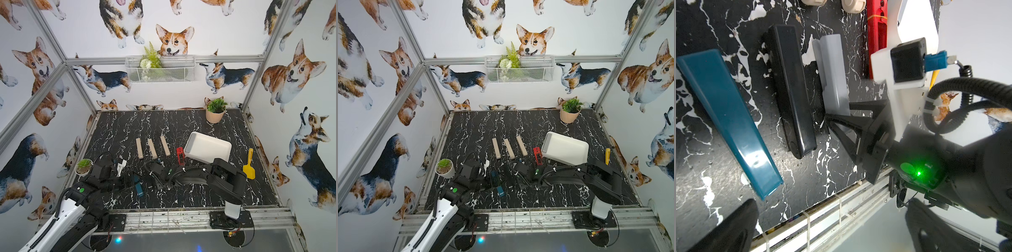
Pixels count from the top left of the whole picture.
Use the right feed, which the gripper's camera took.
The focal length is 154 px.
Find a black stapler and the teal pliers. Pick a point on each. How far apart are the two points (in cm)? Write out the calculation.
Black stapler: at (791, 92), depth: about 16.2 cm
Teal pliers: at (729, 121), depth: about 12.5 cm
Gap in the image plane: about 4.9 cm
Depth gap = 16.2 - 12.5 = 3.7 cm
Total distance = sqrt(gap in the image plane^2 + depth gap^2) = sqrt(4.9^2 + 3.7^2) = 6.1 cm
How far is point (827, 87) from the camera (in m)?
0.213
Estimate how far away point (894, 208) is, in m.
0.474
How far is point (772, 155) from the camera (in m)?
0.189
